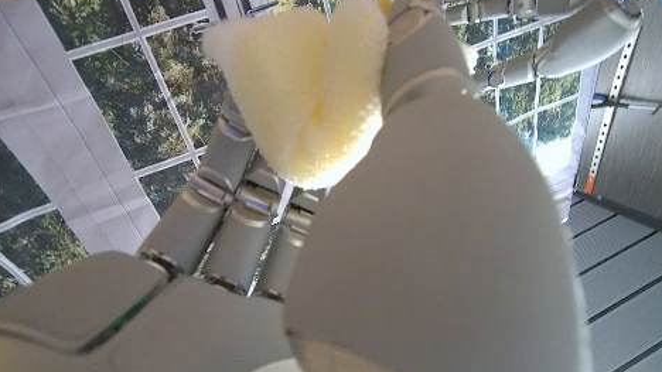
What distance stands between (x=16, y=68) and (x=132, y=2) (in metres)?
0.209

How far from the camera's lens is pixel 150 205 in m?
0.642

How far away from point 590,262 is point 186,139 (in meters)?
2.110

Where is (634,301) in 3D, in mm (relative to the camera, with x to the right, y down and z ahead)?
(1470, 527, 1539)

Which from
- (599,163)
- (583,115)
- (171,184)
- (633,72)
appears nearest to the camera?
(171,184)

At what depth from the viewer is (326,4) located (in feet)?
2.125

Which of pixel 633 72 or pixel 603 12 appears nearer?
pixel 603 12

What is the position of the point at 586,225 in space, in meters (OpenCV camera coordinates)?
(1.537, 0.231, 1.950)

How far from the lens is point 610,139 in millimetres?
1887

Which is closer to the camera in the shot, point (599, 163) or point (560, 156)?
point (560, 156)

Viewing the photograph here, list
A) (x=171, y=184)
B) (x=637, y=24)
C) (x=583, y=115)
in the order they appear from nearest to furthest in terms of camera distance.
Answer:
(x=637, y=24)
(x=171, y=184)
(x=583, y=115)

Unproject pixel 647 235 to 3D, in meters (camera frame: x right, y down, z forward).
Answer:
(1.754, 0.264, 1.805)

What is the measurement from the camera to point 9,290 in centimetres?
59.8

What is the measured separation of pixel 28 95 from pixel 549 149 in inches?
48.69

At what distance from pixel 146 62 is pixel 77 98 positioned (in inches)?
5.17

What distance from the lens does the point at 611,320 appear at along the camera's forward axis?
59.04 inches

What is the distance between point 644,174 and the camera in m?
1.805

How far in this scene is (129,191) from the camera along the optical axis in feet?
2.034

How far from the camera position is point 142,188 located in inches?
24.70

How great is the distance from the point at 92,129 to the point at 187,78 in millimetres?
191

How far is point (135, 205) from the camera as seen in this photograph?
2.075 feet

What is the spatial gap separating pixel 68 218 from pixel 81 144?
0.145m
